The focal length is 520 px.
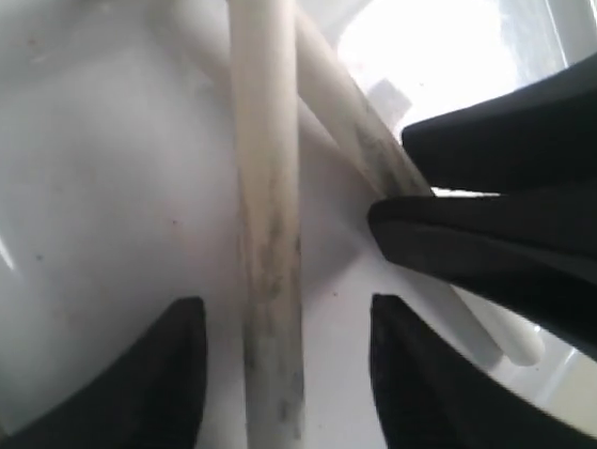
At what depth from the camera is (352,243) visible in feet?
0.543

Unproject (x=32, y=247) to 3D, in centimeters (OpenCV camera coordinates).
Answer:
(-5.7, 0.5, 11.2)

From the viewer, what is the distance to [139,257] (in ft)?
0.412

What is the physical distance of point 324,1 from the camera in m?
0.158

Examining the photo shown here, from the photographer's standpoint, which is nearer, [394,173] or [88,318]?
[88,318]

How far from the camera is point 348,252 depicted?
0.164 meters

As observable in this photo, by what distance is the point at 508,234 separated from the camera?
0.104 m

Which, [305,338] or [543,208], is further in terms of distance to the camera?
[305,338]

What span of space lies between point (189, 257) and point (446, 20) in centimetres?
13.2

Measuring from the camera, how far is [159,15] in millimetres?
127

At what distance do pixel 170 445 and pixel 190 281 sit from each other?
42mm

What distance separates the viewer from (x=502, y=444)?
0.220ft

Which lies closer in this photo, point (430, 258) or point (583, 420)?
point (430, 258)

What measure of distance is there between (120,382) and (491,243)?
0.243ft

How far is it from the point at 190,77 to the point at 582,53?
7.82 inches

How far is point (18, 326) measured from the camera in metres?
0.109

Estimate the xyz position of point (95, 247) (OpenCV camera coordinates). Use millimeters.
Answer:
(-46, 5, 120)

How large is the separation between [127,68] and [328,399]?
0.354 feet

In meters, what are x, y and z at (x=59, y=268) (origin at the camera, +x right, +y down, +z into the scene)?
(-0.052, 0.010, 0.115)

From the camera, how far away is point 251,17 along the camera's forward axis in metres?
0.094

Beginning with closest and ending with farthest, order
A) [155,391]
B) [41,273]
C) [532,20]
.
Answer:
[155,391] → [41,273] → [532,20]

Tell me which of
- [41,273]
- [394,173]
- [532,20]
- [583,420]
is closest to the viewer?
[41,273]

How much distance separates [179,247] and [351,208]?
58 mm
